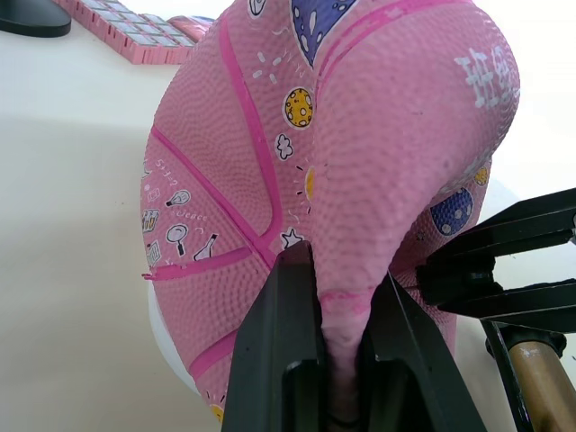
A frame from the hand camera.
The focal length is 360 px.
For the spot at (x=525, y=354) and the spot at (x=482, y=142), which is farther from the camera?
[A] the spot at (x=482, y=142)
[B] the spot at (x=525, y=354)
[B] the spot at (x=525, y=354)
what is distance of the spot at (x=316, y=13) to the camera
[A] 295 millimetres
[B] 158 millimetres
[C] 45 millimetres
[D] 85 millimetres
[D] 85 millimetres
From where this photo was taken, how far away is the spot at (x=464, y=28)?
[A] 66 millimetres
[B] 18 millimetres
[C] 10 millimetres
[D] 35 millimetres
[A] 66 millimetres
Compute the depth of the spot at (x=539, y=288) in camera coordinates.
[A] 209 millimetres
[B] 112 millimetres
[B] 112 millimetres
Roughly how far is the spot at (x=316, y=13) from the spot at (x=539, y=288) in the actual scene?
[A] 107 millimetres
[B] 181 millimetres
[A] 107 millimetres
